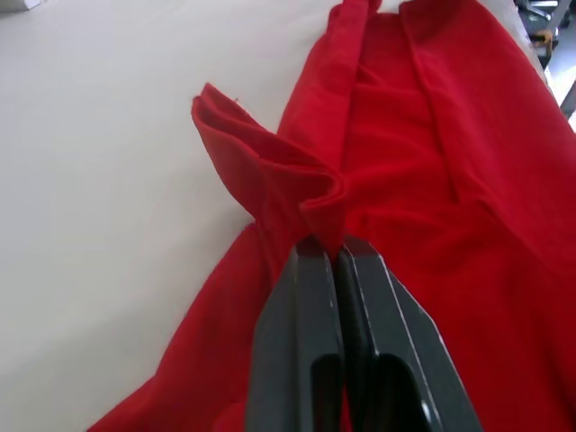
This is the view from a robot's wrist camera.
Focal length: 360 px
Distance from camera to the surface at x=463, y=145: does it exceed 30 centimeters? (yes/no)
No
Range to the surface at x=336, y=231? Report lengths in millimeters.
Approximately 82 millimeters
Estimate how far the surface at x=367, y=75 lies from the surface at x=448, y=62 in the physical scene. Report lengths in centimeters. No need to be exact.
Approximately 5 centimeters
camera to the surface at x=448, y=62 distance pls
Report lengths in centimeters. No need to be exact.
Approximately 23 centimeters
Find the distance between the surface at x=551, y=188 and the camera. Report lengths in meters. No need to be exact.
Approximately 0.16 meters
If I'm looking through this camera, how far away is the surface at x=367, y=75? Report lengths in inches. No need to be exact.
Approximately 9 inches
